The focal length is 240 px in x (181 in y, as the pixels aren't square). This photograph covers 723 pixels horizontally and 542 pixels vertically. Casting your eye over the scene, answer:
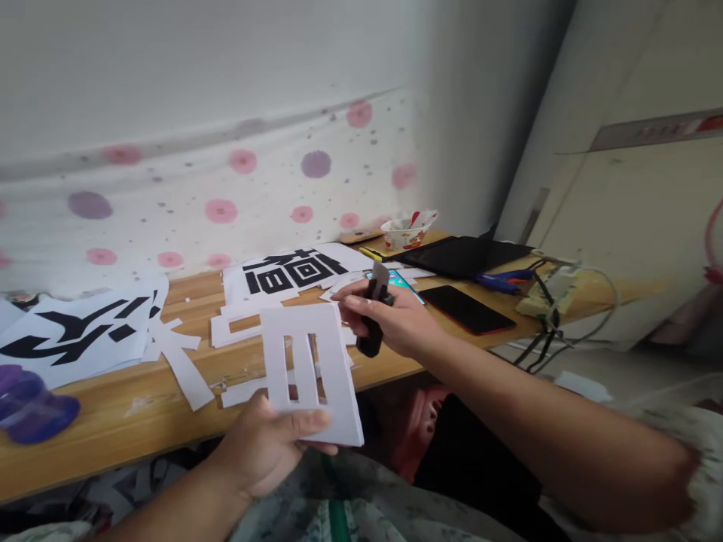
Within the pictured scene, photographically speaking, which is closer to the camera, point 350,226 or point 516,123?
point 350,226

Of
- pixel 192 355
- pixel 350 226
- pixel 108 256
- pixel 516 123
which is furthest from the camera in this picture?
pixel 516 123

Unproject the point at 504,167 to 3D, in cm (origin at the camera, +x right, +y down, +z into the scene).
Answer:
(49.0, -49.5, 104.1)

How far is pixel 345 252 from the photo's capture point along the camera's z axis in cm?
72.6

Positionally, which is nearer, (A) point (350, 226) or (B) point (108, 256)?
(B) point (108, 256)

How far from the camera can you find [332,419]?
0.622 feet

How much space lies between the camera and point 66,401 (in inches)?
9.49

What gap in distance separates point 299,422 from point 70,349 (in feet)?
1.932

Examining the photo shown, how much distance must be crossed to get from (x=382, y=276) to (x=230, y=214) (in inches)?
23.47

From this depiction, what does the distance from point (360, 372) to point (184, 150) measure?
70.3 cm

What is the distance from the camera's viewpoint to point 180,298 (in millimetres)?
535

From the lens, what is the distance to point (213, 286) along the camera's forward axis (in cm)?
59.4

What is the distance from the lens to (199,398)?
0.294 metres

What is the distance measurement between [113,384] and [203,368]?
0.526 feet

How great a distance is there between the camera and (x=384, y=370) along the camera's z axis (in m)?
0.370

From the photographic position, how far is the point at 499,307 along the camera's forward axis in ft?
1.645

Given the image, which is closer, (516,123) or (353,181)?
(353,181)

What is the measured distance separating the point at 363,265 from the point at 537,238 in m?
0.611

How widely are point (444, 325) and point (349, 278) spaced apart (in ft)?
0.746

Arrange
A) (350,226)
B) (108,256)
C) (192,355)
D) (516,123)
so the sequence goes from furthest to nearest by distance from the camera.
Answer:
(516,123)
(350,226)
(108,256)
(192,355)

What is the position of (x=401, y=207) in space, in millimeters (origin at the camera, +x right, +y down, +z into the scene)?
(126, -289, 883)

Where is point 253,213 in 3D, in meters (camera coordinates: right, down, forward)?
(-0.315, -0.228, 0.650)

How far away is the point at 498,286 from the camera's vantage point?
528mm
